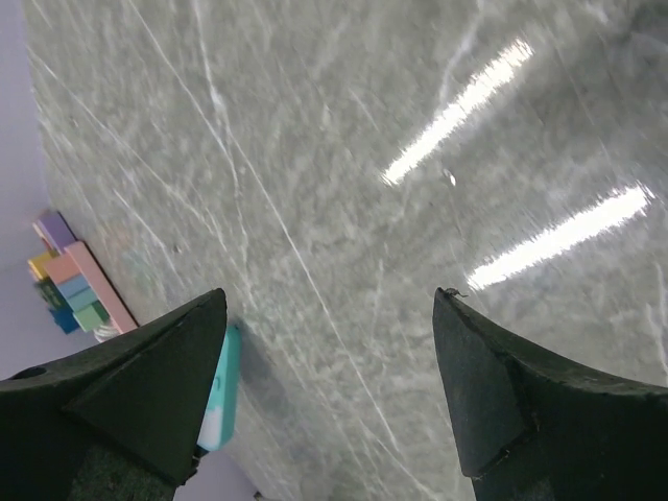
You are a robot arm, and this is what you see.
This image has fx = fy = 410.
How far off is the surface at (289, 115) from whoever took this picture in metres? Roughly is fine.

0.26

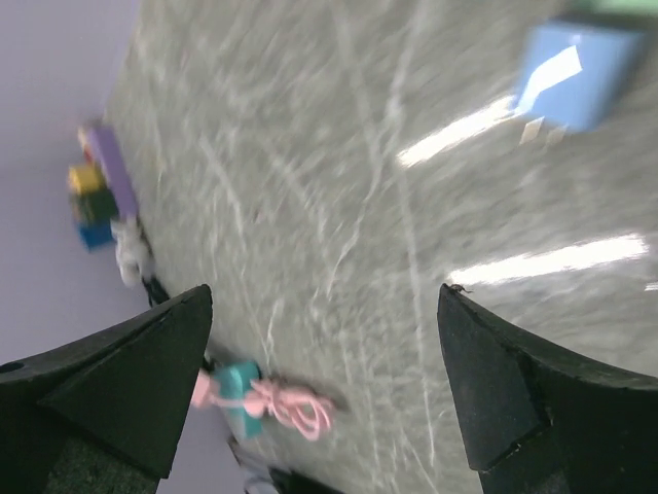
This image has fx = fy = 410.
How far off is the surface at (291, 460) from whoever took this picture in metres? Roughly is fine.

0.70

